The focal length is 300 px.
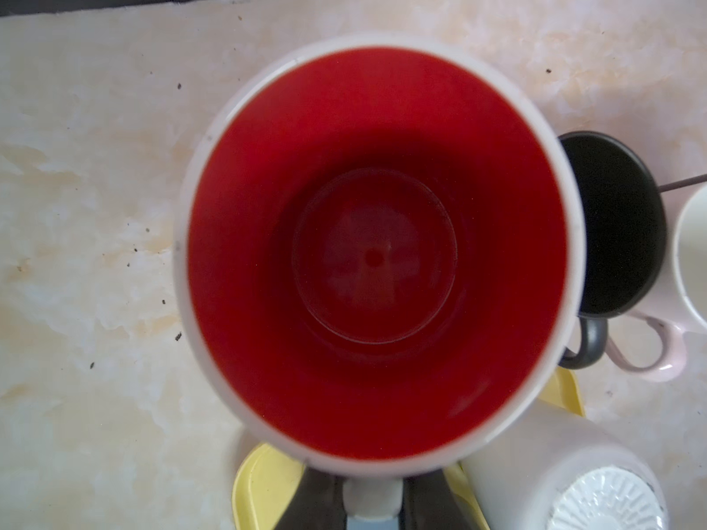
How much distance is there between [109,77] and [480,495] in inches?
14.61

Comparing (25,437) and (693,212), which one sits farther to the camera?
(25,437)

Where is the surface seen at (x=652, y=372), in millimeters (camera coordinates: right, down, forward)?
(174, 58, 164)

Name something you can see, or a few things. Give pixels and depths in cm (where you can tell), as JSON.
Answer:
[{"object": "red-lined mug", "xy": [376, 256]}, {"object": "black mug", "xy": [619, 230], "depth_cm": 16.5}]

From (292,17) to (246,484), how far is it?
32.8 centimetres

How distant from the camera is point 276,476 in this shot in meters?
0.219

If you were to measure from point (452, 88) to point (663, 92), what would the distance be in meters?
0.365

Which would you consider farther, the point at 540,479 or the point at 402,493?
the point at 540,479

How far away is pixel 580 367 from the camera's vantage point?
16.8cm

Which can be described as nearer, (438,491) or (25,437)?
(438,491)

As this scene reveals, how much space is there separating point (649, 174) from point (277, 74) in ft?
0.629

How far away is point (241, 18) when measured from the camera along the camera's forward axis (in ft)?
0.743

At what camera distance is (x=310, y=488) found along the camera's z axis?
65mm

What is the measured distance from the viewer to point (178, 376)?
0.217 m

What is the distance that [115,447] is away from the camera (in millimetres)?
212

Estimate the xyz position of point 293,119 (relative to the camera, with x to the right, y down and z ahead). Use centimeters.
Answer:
(-1.5, -3.4, 7.4)

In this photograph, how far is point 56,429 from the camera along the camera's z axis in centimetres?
20.9

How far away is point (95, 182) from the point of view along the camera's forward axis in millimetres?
214
